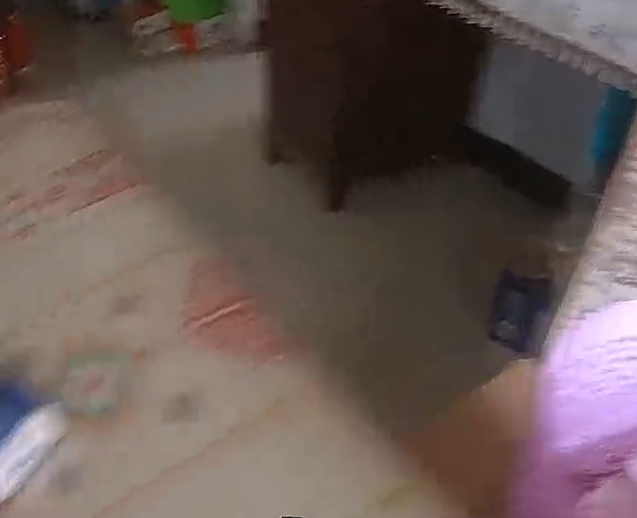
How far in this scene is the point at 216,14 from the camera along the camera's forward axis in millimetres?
2858

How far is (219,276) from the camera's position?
35.8cm

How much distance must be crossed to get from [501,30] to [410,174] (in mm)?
913

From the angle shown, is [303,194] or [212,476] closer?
[212,476]

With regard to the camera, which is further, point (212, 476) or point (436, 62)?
point (436, 62)

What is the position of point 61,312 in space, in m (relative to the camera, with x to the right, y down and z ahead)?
(-0.162, 0.025, 0.343)

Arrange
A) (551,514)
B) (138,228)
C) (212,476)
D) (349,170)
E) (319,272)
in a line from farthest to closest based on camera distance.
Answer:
(349,170) → (319,272) → (138,228) → (212,476) → (551,514)

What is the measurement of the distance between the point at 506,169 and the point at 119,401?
1.69m

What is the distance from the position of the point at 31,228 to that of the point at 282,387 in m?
0.26

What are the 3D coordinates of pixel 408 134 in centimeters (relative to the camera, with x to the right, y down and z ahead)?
(25.2, -37.3, 172.8)

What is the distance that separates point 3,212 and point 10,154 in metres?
0.11

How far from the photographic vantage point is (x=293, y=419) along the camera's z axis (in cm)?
27.6

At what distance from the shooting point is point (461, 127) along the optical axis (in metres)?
1.83

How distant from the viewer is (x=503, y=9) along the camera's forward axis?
0.93 m

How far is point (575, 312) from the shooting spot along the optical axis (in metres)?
0.58

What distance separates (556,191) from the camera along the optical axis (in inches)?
65.34

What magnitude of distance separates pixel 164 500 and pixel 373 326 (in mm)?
1129

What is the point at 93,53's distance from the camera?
294.5 centimetres

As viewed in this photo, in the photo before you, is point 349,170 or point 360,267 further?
point 349,170

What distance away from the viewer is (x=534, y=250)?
3.886 feet

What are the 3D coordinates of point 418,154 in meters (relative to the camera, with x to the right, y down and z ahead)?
(0.295, -0.325, 1.799)

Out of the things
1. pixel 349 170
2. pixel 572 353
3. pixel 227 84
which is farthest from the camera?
pixel 227 84

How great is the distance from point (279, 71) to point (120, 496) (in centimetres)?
157.6
